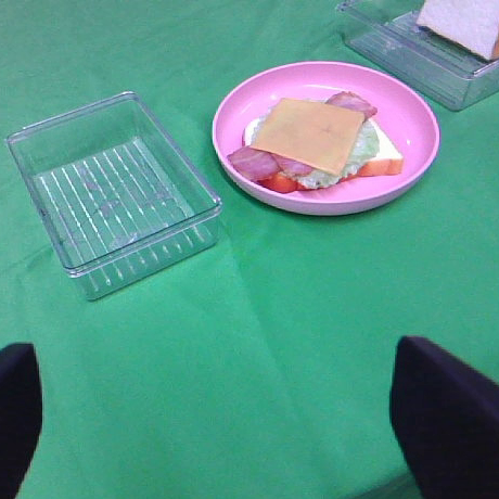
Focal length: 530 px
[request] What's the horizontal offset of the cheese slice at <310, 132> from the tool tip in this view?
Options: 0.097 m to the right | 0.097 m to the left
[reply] 0.097 m to the right
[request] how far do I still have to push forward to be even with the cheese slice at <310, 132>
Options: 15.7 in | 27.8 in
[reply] 15.7 in
